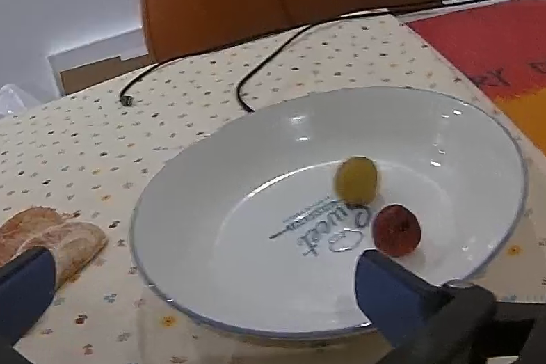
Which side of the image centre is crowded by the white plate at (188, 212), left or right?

left

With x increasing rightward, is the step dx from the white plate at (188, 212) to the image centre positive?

yes

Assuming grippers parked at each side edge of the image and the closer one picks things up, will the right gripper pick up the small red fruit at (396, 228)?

yes

